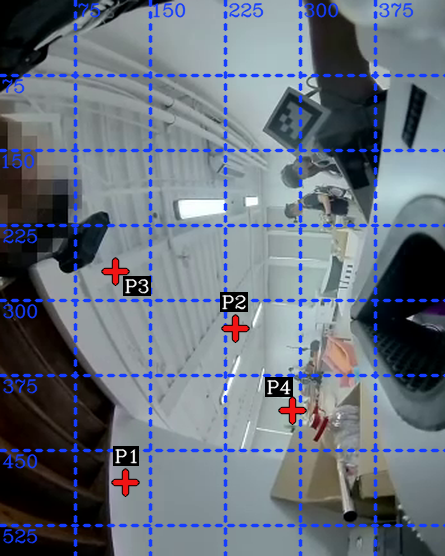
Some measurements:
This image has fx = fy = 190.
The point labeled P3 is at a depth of 1.41 m.
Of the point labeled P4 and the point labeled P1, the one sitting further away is the point labeled P4.
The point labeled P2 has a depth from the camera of 4.40 m.
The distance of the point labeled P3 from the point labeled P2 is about 3.41 m.
